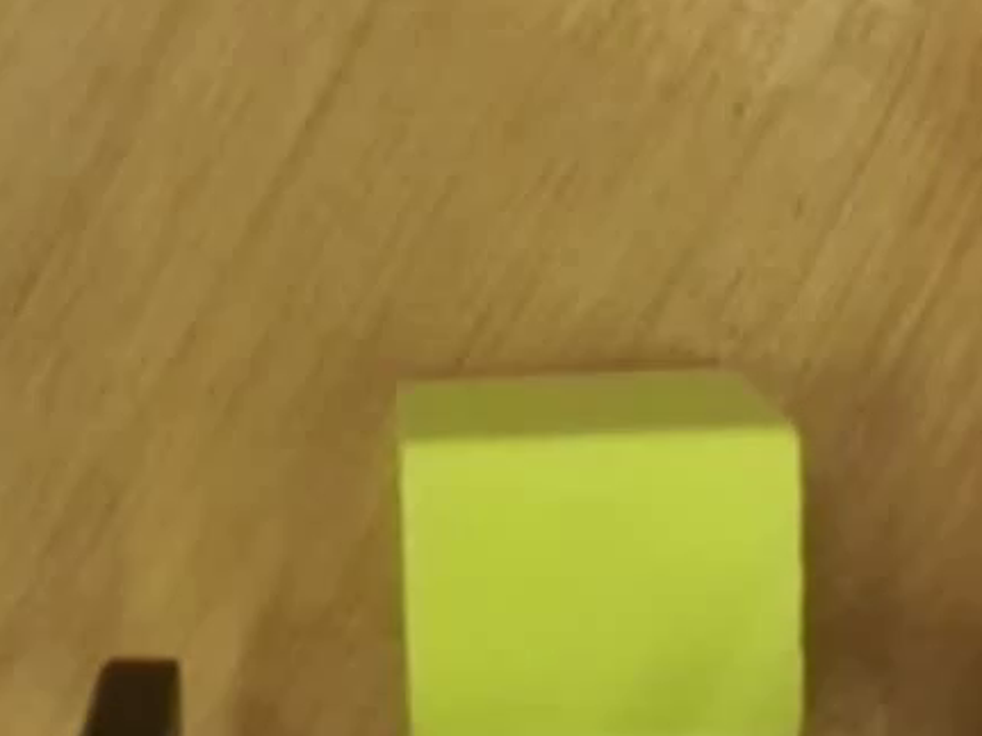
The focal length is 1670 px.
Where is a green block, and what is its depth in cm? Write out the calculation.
Position in the image: (593, 484)
Edges: (404, 574), (801, 559)
Size in pixels = sqrt((801 - 404)^2 + (574 - 559)^2) = 397 px
True size: about 3.3 cm
Distance from the camera = focal length * true size / size in pixels = 1670 * 3.3 / 397 = 13.9 cm
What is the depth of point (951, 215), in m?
0.17
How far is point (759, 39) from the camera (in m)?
0.17
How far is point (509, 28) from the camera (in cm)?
16.6
